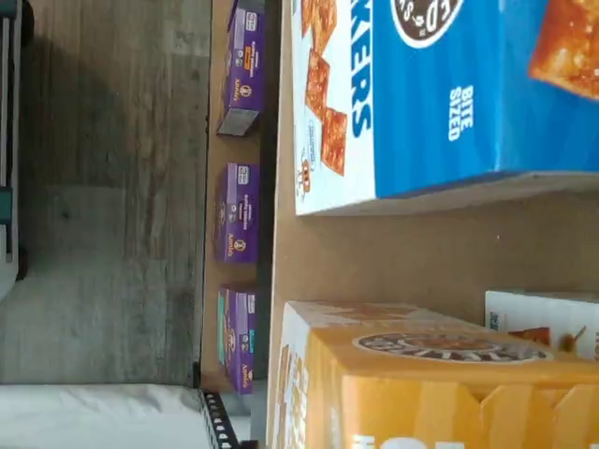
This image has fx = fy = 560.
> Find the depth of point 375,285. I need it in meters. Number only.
0.343
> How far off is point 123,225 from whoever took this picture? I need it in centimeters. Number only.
99.8
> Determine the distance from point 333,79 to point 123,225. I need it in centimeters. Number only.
82.3
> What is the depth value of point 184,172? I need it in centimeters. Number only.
102.6
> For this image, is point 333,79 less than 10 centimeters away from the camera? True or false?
false
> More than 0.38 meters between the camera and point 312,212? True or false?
false
